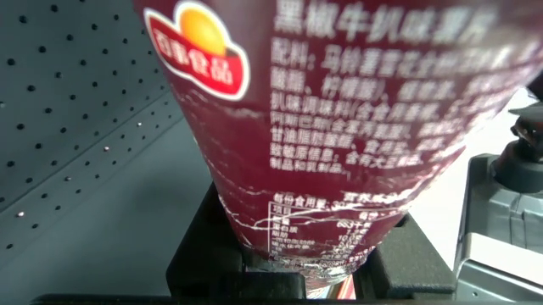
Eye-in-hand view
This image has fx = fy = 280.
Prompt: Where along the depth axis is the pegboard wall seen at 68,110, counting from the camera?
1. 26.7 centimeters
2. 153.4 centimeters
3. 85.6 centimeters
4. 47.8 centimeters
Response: 1.

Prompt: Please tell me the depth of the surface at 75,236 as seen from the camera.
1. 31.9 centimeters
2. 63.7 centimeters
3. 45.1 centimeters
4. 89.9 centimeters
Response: 1.

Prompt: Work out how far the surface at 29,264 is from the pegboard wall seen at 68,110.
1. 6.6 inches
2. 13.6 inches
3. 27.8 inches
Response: 1.

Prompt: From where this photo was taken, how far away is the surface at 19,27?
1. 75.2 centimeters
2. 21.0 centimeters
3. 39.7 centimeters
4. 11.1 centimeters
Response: 2.

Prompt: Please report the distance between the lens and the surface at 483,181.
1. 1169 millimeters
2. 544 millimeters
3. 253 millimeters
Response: 2.

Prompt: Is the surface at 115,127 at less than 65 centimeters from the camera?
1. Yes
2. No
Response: 1.

